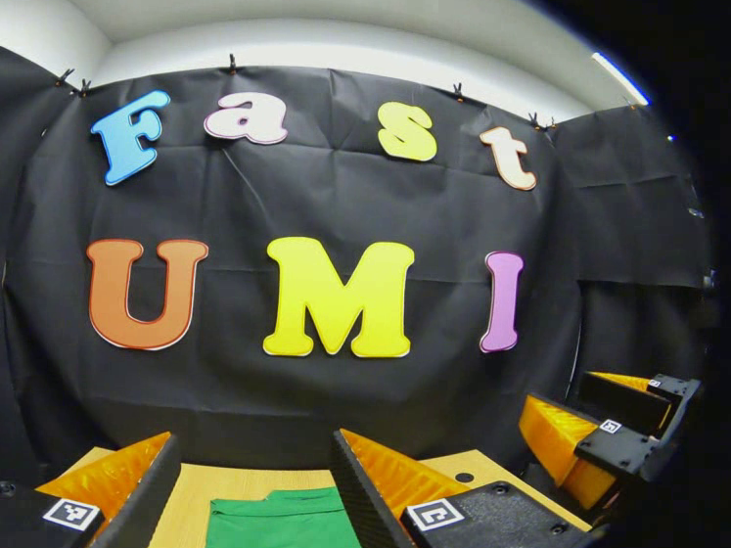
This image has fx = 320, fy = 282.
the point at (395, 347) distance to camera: 71.4 cm
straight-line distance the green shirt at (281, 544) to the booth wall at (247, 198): 82.1 cm
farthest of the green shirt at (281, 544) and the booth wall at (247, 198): The booth wall
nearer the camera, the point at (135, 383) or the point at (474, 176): The point at (135, 383)
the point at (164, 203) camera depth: 62.4 cm
